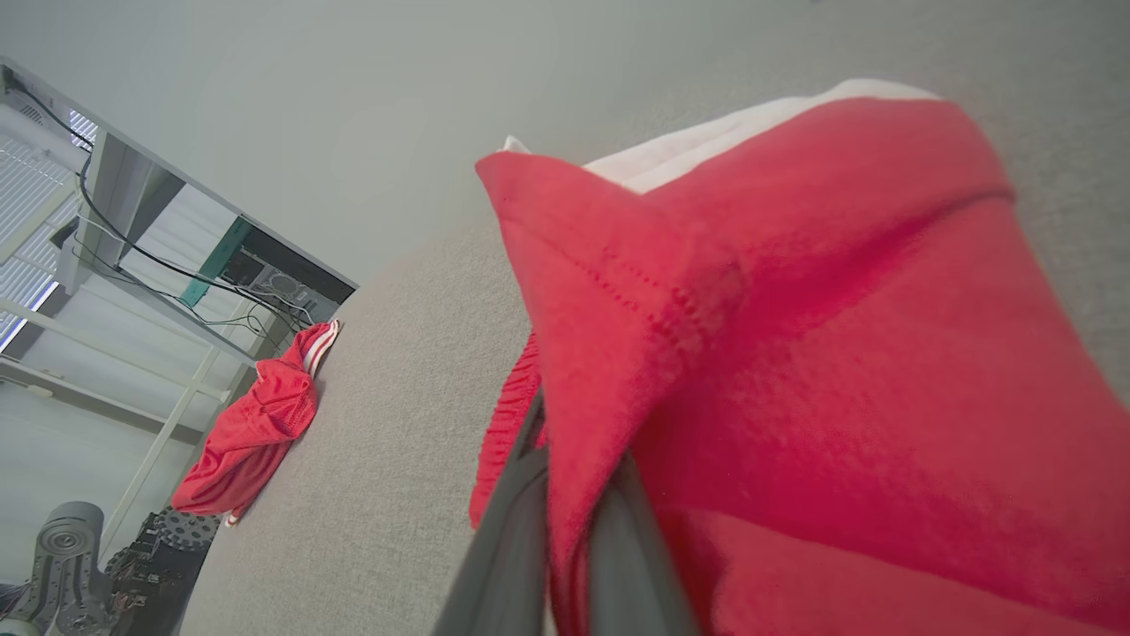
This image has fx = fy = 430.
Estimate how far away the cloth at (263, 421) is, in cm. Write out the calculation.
Real size: about 21.6 cm
Edge pixels: (198, 513), (334, 321)
Size in the image = sqrt((334 - 198)^2 + (513 - 321)^2) = 235 px
Depth = focal length * real size / size in the image = 430 * 21.6 / 235 = 39.5 cm
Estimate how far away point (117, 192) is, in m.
0.908
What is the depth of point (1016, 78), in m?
0.123
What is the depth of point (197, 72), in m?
0.605
